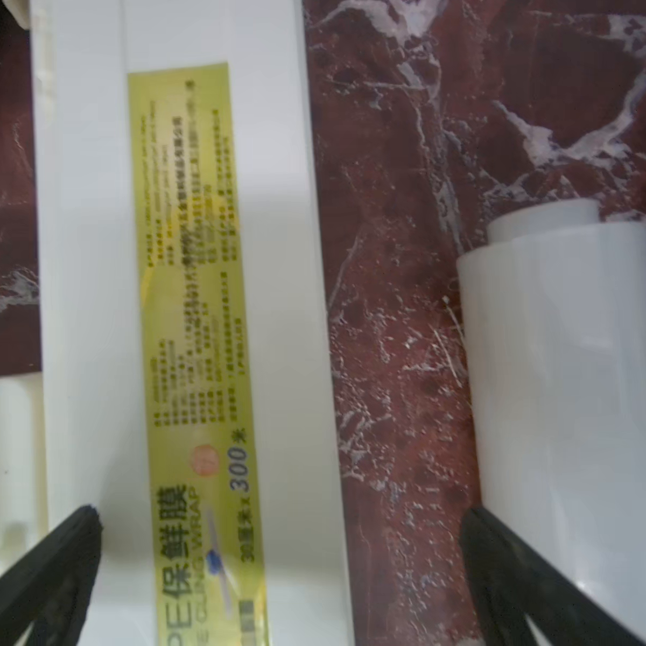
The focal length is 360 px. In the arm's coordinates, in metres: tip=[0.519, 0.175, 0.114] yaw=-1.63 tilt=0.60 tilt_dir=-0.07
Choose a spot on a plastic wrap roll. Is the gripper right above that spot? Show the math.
Plastic wrap roll: at (569, 357)
Going straight down, the gripper lands at: (281, 525)
Error right in the picture ≈ 0.114 m
Error up in the picture ≈ 0.043 m
Picture right, in the arm's axes = (cos(yaw), sin(yaw)) = (cos(-1.63), sin(-1.63)) = (-0.059, -0.998)
Picture up, in the arm's axes = (-sin(yaw), cos(yaw)) = (0.998, -0.059)
Move = error right × picture right + error up × picture up = 0.114 × (-0.059, -0.998) + 0.043 × (0.998, -0.059) = (0.036, -0.116) m
Target = tip + move = (0.519, 0.175) + (0.036, -0.116) = (0.555, 0.059) m
Length of the move = √(0.036² + (-0.116)²) = 0.121 m
Lined up (within 0.02 m)? 0.121 ≥ 0.02, so no
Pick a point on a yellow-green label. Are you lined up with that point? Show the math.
Yellow-green label: at (210, 580)
Going straight down, the gripper lands at: (281, 525)
Error right in the picture ≈ -0.018 m
Error up in the picture ≈ -0.013 m
Picture right, in the arm's axes = (cos(yaw), sin(yaw)) = (cos(-1.63), sin(-1.63)) = (-0.059, -0.998)
Picture up, in the arm's axes = (-sin(yaw), cos(yaw)) = (0.998, -0.059)
Move = error right × picture right + error up × picture up = -0.018 × (-0.059, -0.998) + (-0.013) × (0.998, -0.059) = (-0.012, 0.019) m
Target = tip + move = (0.519, 0.175) + (-0.012, 0.019) = (0.507, 0.194) m
Length of the move = √((-0.012)² + 0.019²) = 0.022 m
Lined up (within 0.02 m)? 0.022 ≥ 0.02, so no
